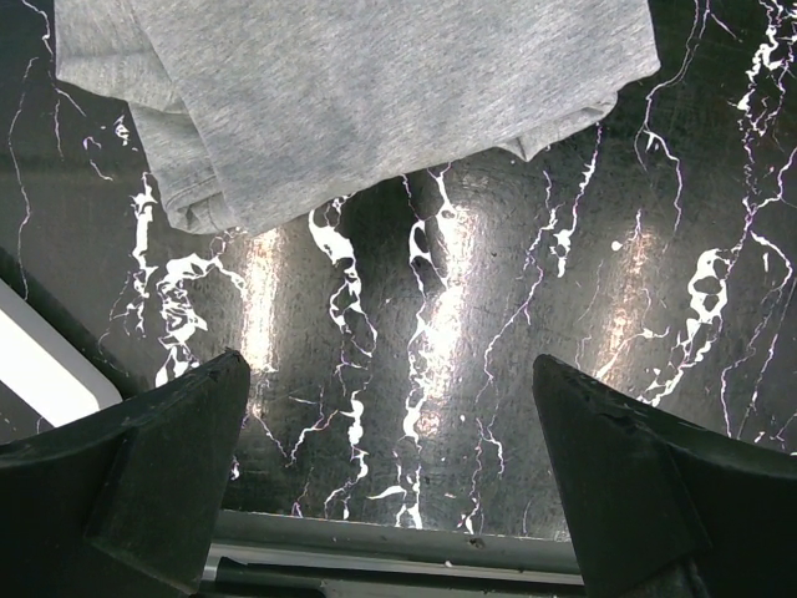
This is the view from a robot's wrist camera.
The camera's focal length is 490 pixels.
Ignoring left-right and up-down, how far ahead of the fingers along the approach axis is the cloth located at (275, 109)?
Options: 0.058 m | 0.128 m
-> 0.128 m
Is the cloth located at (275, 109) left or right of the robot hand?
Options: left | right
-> left
